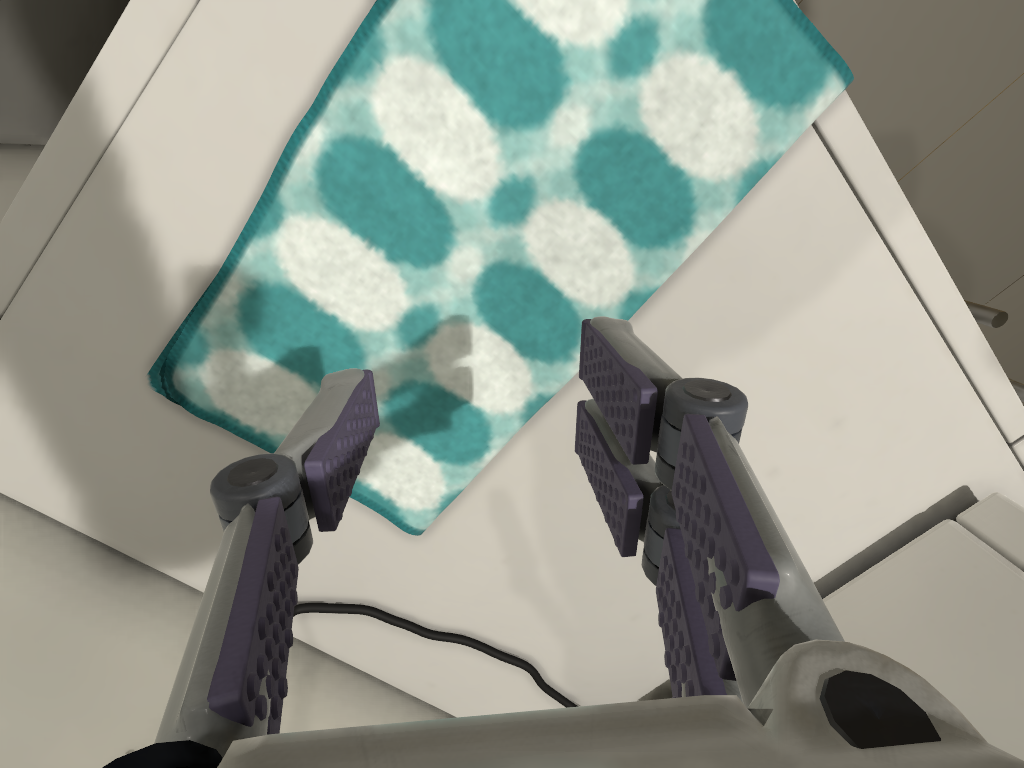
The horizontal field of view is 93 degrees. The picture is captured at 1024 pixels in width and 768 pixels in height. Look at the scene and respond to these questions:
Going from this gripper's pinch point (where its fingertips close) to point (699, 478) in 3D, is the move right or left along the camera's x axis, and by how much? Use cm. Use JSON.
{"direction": "right", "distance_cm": 3.6}

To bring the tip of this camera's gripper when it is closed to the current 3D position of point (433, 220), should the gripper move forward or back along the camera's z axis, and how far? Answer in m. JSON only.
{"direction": "forward", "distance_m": 0.092}

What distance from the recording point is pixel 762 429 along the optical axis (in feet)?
0.965

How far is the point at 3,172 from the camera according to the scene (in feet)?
1.465

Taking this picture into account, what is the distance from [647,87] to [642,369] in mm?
164

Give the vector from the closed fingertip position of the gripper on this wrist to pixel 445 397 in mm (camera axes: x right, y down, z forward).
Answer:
(-27, -2, 131)

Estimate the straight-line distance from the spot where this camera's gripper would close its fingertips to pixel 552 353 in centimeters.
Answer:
13.0

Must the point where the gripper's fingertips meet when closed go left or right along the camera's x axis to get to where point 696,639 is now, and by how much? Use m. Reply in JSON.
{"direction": "right", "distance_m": 0.037}

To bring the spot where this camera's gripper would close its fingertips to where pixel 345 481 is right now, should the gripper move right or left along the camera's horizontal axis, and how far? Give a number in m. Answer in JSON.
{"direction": "left", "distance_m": 0.029}

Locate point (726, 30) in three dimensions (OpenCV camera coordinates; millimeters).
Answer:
(89, -147, 200)

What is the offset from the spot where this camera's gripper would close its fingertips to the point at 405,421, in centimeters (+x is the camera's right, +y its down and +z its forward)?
(-5.0, 1.1, 13.5)

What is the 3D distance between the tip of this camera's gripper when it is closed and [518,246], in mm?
125

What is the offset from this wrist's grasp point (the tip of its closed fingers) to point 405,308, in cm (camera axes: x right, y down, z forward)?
(-4.4, -4.7, 10.8)

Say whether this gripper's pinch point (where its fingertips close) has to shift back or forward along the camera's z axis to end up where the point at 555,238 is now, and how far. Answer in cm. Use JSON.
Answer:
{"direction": "forward", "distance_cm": 10.0}

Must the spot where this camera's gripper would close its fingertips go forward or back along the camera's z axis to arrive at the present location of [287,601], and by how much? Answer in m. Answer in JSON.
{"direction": "back", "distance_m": 0.050}

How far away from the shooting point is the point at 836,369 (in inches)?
11.05

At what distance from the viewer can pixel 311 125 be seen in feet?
0.652

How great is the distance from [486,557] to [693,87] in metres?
0.283

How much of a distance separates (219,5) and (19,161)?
472 millimetres

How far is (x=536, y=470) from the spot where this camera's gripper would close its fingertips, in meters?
0.170
